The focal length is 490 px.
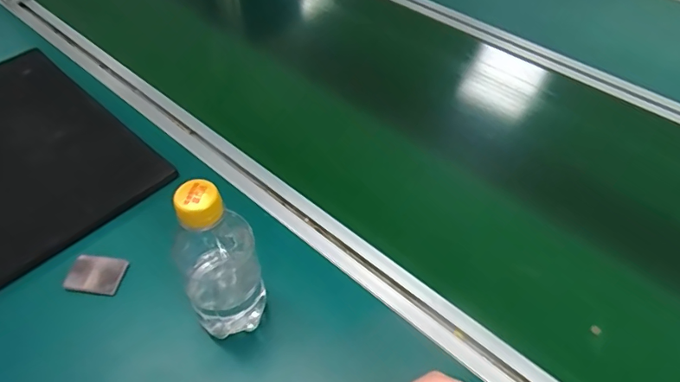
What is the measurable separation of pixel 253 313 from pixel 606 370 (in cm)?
33.0

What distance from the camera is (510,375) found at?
41.6 cm

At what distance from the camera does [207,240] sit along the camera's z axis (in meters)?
0.414

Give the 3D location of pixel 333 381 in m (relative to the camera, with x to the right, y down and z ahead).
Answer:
(-0.006, 0.185, 0.479)

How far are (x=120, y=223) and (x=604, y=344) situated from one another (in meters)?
0.488

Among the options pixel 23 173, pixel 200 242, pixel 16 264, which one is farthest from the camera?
pixel 23 173

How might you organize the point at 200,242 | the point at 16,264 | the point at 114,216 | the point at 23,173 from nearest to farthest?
the point at 200,242 < the point at 16,264 < the point at 114,216 < the point at 23,173

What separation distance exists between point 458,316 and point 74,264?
362mm

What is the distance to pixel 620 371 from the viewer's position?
0.458m

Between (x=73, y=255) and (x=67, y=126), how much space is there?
6.77 inches

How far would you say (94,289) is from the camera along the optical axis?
44.7 centimetres

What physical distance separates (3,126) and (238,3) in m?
0.959

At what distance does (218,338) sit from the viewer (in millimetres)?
422

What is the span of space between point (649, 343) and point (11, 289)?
59.0cm

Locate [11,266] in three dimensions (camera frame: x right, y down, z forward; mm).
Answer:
(-300, 69, 452)

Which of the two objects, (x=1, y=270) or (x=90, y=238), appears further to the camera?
(x=90, y=238)

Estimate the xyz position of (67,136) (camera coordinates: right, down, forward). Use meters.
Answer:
(-0.320, -0.064, 0.580)

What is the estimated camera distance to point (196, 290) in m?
0.417

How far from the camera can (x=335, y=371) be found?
18.90 inches

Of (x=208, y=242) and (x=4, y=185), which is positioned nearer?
(x=208, y=242)

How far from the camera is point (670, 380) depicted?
44.3 centimetres

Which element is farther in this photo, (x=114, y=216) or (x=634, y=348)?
(x=114, y=216)

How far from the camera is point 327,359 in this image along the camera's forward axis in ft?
1.571
